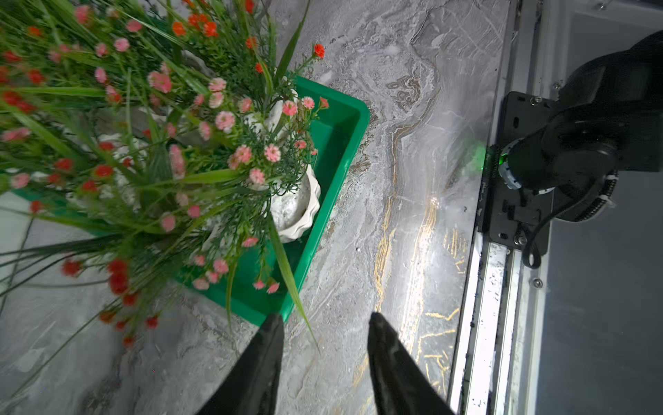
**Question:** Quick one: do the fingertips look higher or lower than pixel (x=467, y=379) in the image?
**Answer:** Higher

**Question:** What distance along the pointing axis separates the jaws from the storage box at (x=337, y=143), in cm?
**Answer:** 24.8 cm

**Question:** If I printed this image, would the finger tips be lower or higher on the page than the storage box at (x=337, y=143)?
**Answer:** Lower

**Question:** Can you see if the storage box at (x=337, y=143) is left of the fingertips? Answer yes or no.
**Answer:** No

